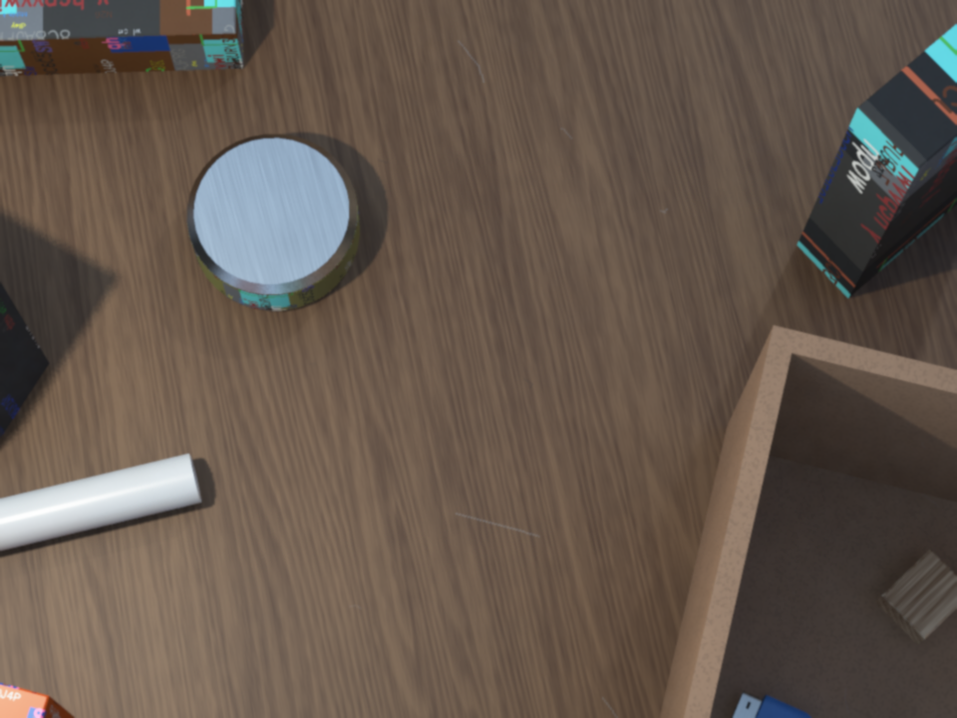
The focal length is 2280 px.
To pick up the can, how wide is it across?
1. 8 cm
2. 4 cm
1

